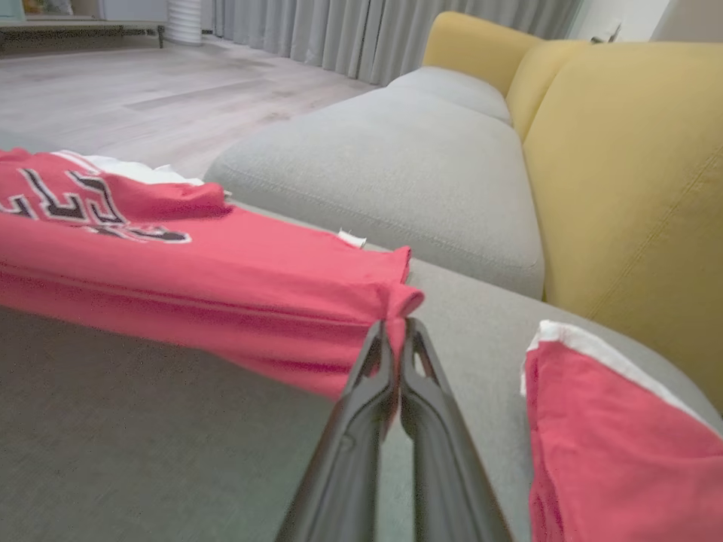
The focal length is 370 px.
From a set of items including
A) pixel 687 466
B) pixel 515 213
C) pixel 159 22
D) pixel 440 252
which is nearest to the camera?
pixel 687 466

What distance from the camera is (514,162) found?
2.967 feet

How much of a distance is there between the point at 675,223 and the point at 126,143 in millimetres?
1546

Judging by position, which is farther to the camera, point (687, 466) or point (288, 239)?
point (288, 239)

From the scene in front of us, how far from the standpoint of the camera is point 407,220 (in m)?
0.53

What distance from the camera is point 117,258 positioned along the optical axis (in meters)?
0.16

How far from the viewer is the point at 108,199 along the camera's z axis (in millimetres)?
293

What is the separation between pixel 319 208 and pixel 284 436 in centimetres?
39.1

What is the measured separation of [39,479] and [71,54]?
2.73 metres

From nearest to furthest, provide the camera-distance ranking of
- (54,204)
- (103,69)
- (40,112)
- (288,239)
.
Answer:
(54,204) < (288,239) < (40,112) < (103,69)

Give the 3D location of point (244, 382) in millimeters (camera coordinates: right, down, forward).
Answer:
(-65, 63, 209)

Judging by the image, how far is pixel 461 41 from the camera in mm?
2347

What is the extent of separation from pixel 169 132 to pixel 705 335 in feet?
5.59

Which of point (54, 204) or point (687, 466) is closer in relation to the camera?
point (687, 466)

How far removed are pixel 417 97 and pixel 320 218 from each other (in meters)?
0.84

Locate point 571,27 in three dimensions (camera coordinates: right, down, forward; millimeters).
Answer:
(1555, -1814, 2725)

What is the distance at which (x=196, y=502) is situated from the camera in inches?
6.21

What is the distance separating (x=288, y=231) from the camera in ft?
1.14

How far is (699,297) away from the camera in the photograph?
0.41 meters

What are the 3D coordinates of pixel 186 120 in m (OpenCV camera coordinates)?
(-0.728, -0.628, 1.658)

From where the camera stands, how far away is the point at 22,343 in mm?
203

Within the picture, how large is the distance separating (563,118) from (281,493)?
103.7cm

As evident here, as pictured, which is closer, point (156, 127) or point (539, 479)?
point (539, 479)
